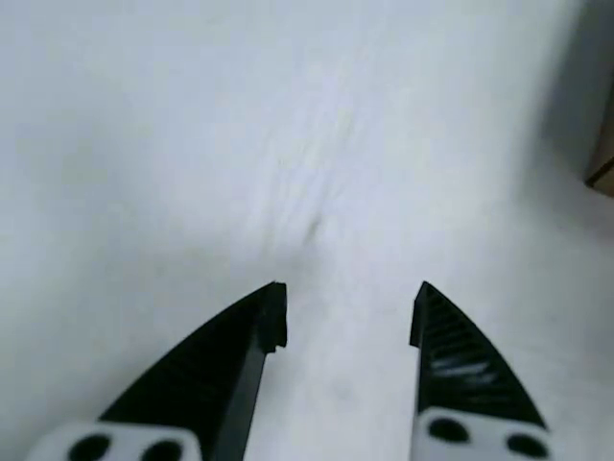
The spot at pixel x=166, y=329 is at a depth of 17.3 centimeters.
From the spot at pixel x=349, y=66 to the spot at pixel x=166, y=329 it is 15.8 centimeters.
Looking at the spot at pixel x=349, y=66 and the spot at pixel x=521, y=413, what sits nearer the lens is the spot at pixel x=521, y=413.
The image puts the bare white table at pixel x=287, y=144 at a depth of 20.9 centimeters.
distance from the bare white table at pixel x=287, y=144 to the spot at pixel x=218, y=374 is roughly 13.7 centimeters
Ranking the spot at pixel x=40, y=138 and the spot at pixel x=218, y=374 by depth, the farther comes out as the spot at pixel x=40, y=138.
